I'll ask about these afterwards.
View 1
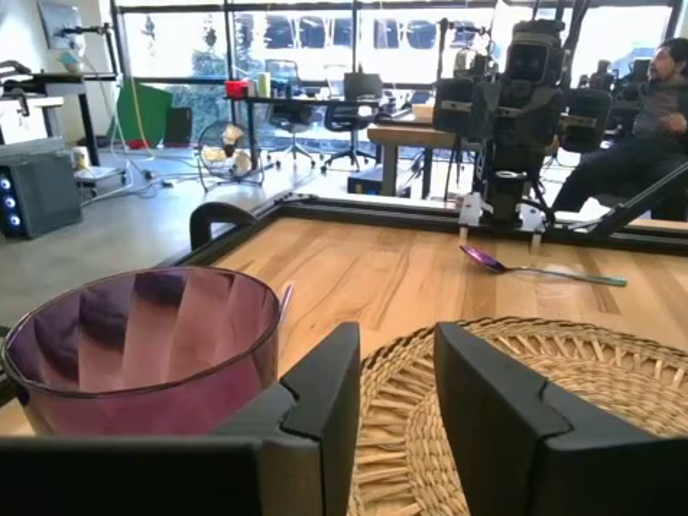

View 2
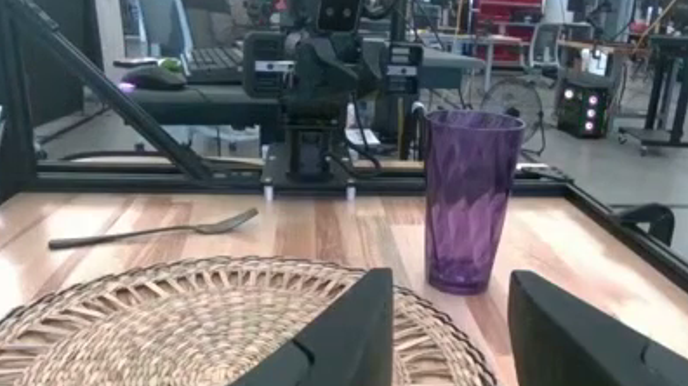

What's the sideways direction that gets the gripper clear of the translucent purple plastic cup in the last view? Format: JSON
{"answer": "left"}

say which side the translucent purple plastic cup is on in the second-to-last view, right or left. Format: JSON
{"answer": "left"}

